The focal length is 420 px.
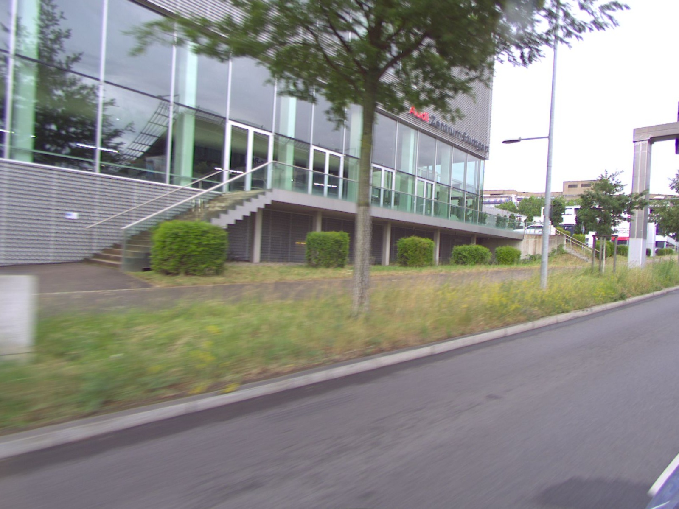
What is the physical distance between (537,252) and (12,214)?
1299 inches

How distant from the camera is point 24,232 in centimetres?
1401

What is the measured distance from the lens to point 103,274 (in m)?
11.6

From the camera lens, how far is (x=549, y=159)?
12418mm

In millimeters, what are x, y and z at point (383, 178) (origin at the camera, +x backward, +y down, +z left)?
(-27102, -4720, -2888)

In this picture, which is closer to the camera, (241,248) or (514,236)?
(241,248)

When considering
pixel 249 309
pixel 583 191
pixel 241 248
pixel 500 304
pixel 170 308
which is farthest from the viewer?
pixel 241 248

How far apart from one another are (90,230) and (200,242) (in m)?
5.66

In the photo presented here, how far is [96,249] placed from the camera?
1549cm

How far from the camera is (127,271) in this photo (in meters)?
12.5

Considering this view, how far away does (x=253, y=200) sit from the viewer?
15.5 metres

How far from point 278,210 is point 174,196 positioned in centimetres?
514

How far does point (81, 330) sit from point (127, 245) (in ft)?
32.0

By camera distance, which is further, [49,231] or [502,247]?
[502,247]

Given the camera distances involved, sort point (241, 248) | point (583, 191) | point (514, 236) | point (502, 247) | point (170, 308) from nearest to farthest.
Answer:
point (170, 308)
point (583, 191)
point (241, 248)
point (502, 247)
point (514, 236)

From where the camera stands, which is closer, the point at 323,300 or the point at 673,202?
the point at 323,300

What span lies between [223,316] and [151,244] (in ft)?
22.7

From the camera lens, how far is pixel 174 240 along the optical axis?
1167 centimetres

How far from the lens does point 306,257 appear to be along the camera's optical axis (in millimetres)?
16809

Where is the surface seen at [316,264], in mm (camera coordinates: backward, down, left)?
(-16505, 392, 872)

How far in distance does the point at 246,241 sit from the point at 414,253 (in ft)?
26.2

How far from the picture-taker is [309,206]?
18.7 meters

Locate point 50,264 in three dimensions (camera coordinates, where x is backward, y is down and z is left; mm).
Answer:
(-14112, 324, 9321)
